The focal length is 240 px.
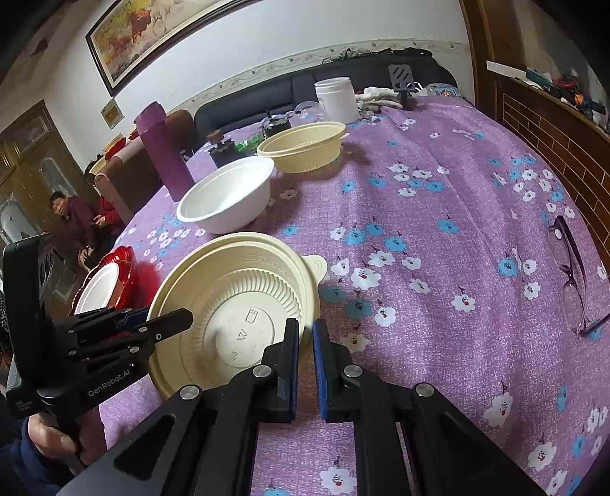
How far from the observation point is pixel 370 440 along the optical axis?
1.87 inches

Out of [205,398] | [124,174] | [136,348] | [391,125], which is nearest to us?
[205,398]

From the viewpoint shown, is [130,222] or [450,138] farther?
[130,222]

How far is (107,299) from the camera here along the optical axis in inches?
8.98

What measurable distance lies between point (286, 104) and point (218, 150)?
1.170 metres

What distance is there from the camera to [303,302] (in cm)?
14.1

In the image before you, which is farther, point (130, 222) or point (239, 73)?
point (239, 73)

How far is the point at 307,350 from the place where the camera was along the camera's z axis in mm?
122

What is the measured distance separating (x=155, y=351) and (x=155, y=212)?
0.424 metres

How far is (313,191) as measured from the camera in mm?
313

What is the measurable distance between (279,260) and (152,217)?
0.437 meters

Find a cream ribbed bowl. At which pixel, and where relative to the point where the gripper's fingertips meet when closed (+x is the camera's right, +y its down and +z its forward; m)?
(236, 313), offset (-0.058, 0.007, 0.069)

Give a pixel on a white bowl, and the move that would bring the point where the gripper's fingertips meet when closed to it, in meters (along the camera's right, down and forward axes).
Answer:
[229, 194], offset (-0.118, -0.149, 0.229)

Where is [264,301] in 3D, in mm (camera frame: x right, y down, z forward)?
(-31, 33, 194)

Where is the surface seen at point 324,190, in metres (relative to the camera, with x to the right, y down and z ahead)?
(0.031, -0.100, 0.309)

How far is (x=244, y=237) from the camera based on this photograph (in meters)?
0.187

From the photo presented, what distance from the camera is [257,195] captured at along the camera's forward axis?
26.9 cm

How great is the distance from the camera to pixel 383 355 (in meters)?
0.154

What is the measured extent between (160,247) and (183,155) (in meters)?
1.441
